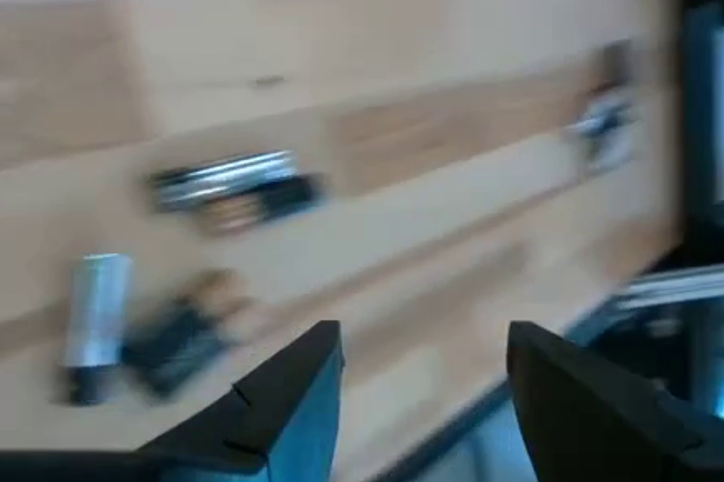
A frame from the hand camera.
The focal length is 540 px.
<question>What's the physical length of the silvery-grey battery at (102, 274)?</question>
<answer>0.053 metres</answer>
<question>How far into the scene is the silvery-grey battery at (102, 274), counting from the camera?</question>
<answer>0.182 metres</answer>
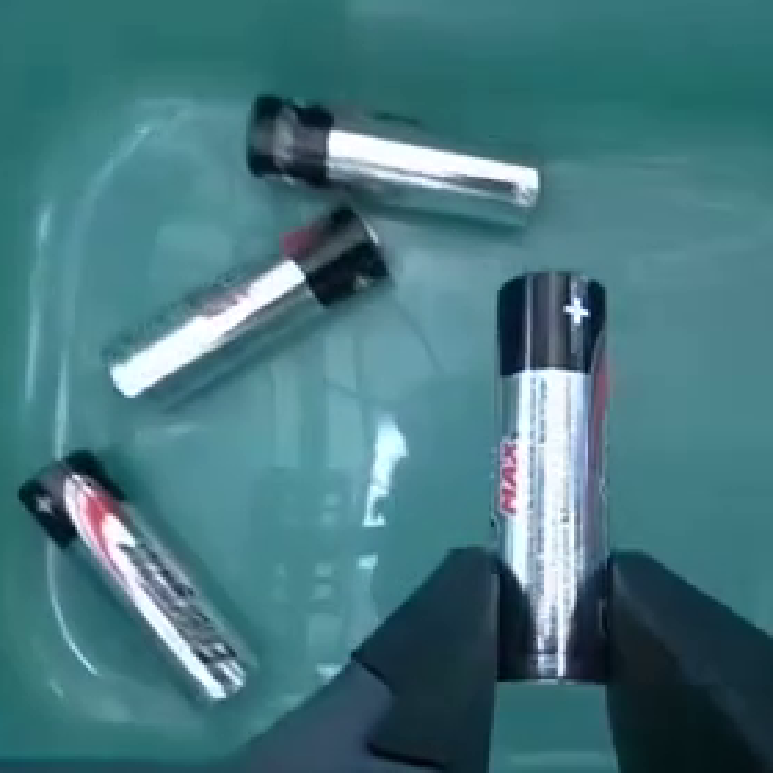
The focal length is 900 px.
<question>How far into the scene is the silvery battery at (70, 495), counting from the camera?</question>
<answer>0.143 metres</answer>
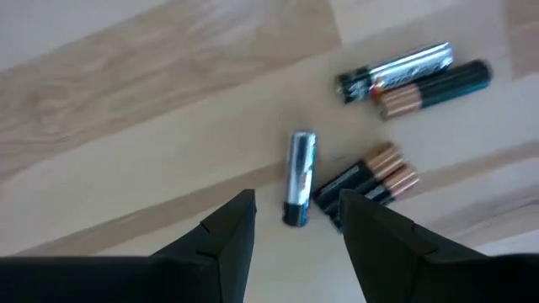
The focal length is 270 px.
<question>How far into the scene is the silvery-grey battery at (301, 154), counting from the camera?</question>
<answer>0.138 metres</answer>
